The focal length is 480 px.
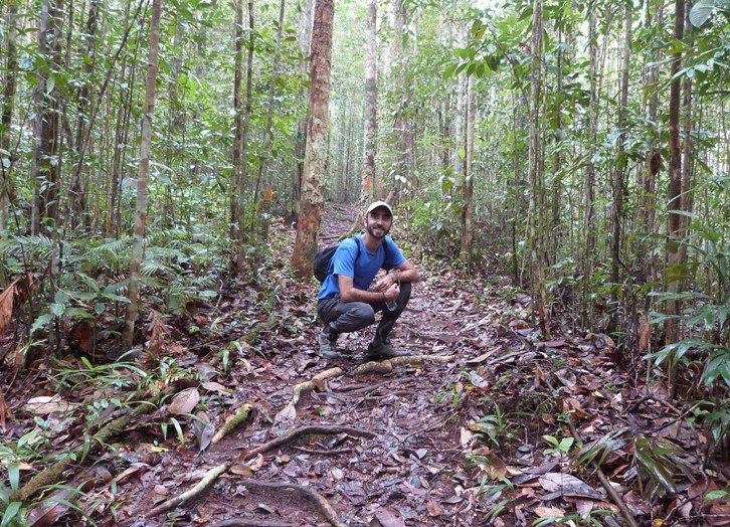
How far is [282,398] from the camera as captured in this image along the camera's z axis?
377 cm

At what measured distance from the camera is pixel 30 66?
381cm

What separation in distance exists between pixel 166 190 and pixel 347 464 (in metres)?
4.92

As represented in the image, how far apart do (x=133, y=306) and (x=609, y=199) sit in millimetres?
4905

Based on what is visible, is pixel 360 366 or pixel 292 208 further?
pixel 292 208

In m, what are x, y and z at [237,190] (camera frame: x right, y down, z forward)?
(-1.72, -0.99, 6.47)

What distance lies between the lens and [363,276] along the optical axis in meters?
4.89

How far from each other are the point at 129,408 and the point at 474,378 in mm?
2469

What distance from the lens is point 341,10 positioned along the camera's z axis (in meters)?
24.5

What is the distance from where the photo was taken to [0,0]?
3758 millimetres

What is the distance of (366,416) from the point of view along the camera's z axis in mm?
3602

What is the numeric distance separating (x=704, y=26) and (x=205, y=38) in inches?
169

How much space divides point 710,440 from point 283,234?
10.4 meters

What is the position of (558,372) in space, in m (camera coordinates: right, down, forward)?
(1.47, 0.83, 3.62)

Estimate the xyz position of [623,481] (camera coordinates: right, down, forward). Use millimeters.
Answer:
(1344, 1130, 2477)

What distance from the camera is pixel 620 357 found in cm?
378

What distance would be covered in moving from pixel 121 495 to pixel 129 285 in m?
1.85

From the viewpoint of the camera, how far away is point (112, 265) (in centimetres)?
415

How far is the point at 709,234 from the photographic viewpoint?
2510mm

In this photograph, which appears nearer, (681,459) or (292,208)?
(681,459)

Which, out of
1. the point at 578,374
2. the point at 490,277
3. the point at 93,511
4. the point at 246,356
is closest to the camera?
the point at 93,511

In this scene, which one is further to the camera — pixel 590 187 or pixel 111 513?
pixel 590 187

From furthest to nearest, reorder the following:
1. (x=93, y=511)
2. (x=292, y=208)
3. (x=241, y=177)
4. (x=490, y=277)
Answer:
(x=292, y=208)
(x=490, y=277)
(x=241, y=177)
(x=93, y=511)
